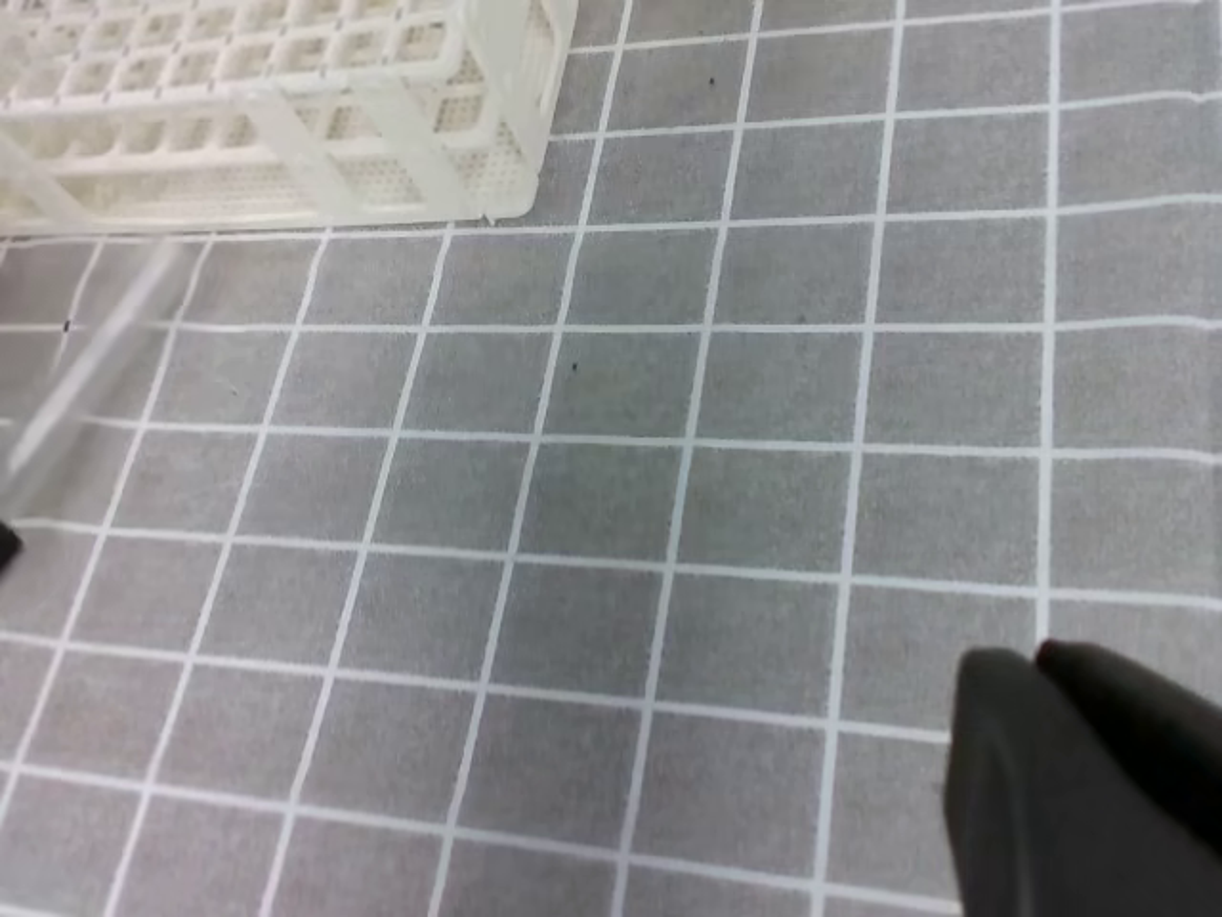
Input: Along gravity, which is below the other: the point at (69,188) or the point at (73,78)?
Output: Of the point at (69,188) and the point at (73,78), the point at (69,188) is lower.
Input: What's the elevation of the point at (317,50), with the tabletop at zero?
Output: Relative to the tabletop, the height of the point at (317,50) is 6.4 centimeters.
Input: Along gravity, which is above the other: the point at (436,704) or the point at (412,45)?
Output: Of the point at (436,704) and the point at (412,45), the point at (412,45) is higher.
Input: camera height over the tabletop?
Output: The camera is 28.9 centimeters above the tabletop.
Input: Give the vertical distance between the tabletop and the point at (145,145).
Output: The point at (145,145) is 3.4 centimeters above the tabletop.
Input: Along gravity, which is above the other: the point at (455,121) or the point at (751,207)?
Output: The one that's higher is the point at (455,121).
